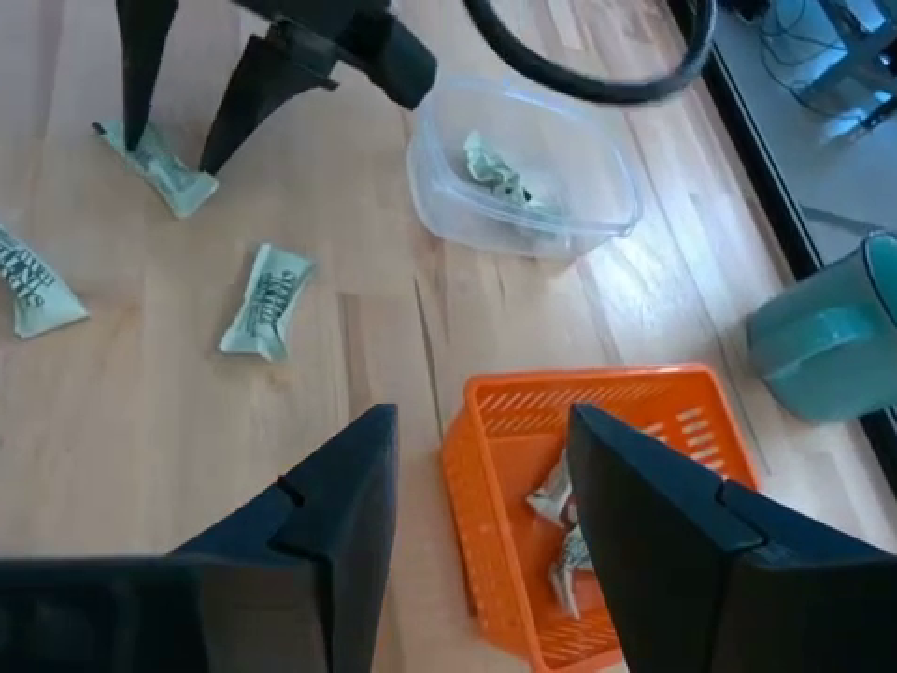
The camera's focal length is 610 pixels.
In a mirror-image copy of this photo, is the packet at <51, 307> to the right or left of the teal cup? right
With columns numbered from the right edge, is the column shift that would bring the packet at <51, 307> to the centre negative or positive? negative
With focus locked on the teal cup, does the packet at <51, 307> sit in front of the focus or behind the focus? in front of the focus
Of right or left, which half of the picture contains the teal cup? right
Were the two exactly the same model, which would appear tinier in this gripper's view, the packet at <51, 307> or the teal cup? the teal cup
